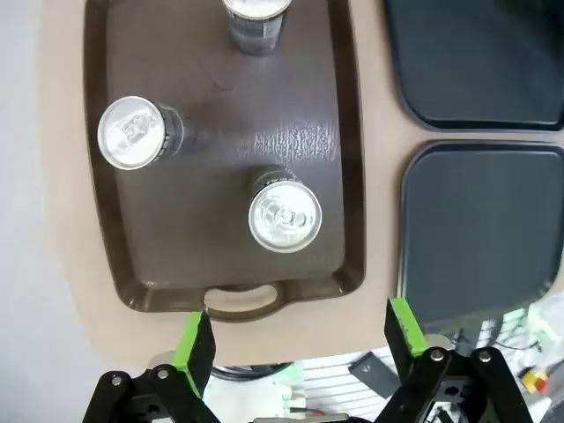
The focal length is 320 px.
Prompt: nearer the camera? the point at (116, 208) or the point at (493, 252)
Response: the point at (116, 208)

Prompt: depth from camera for the point at (292, 404)
Report lengths in millimeters.
Response: ~575 mm

Prompt: How far is the point at (144, 19) from where the picture was taken, in millimeters?
Response: ~281 mm

Prompt: Under 900 mm from the camera, the point at (377, 276)?
Response: yep

Prompt: Camera distance of the point at (291, 135), in millimeters?
Response: ~326 mm

Prompt: Estimate the real-world distance between the point at (116, 208) and the point at (144, 19). Report lengths in millimeters.
Response: ~214 mm

